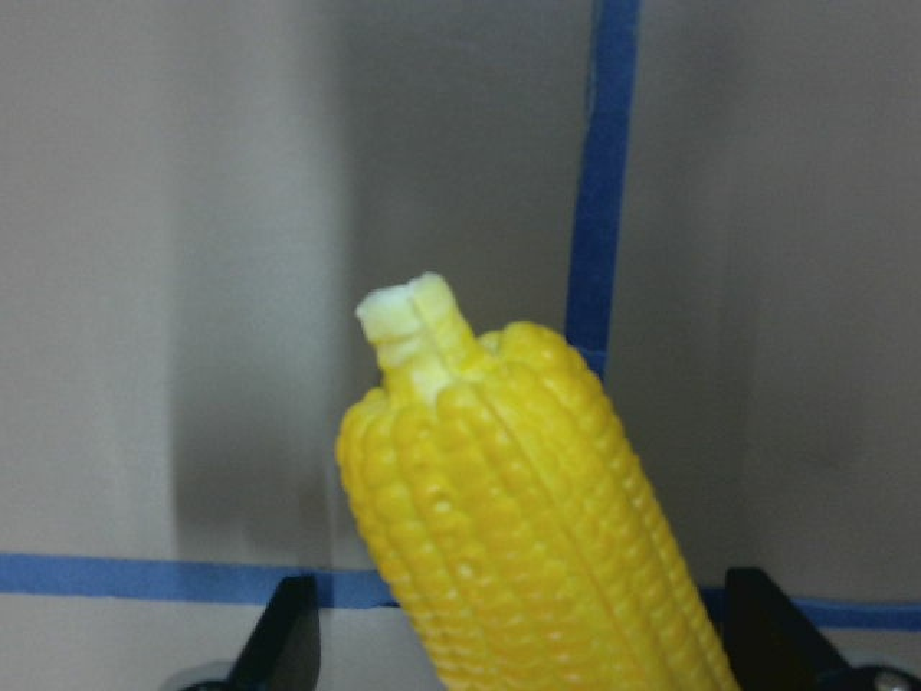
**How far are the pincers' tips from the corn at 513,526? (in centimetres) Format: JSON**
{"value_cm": 5.8}

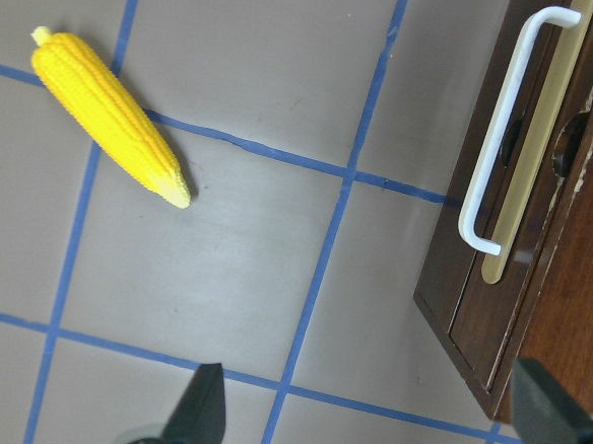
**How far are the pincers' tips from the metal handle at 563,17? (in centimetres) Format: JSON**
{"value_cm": 26.6}

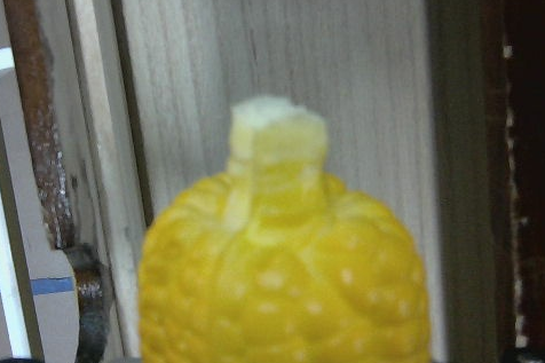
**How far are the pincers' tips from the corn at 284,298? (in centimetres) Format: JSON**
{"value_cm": 7.5}

